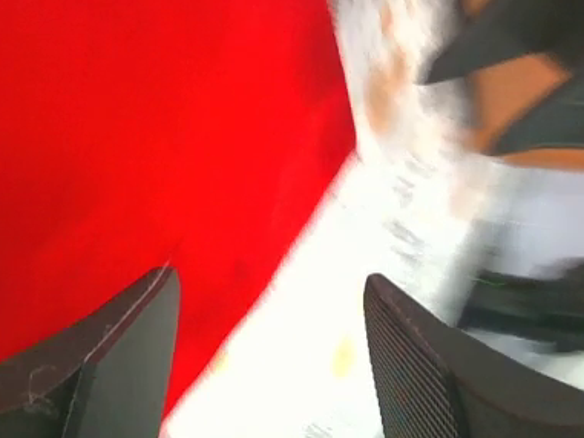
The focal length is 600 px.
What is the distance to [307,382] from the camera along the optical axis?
33.9 centimetres

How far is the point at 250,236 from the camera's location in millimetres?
280

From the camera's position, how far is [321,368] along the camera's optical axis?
0.351 meters

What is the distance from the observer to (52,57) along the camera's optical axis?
0.625 feet

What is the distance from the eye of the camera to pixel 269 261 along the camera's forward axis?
296mm

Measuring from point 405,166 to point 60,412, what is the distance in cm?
38.2

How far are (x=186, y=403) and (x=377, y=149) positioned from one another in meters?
0.211

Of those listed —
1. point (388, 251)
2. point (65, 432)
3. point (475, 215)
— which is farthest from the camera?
point (475, 215)

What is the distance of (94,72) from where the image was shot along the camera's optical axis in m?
0.204

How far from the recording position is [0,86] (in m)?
0.177

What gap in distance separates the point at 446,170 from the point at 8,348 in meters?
0.390

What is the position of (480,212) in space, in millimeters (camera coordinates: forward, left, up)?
(578, -179, 7)

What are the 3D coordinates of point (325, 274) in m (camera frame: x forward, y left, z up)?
(0.349, -0.019, -0.032)

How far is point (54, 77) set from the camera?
192 millimetres

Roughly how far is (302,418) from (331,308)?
6.5 centimetres

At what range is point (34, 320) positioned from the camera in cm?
19.1

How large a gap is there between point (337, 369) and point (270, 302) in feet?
0.287

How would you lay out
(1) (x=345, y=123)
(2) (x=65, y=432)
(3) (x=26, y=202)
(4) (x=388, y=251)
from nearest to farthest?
(2) (x=65, y=432) → (3) (x=26, y=202) → (1) (x=345, y=123) → (4) (x=388, y=251)

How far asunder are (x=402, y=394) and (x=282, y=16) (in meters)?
0.217

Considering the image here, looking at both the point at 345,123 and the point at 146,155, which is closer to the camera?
the point at 146,155

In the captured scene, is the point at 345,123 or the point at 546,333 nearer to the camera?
the point at 345,123

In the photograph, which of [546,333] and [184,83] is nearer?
[184,83]

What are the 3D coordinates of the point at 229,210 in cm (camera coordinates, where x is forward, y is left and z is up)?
(26.5, 2.8, 0.4)
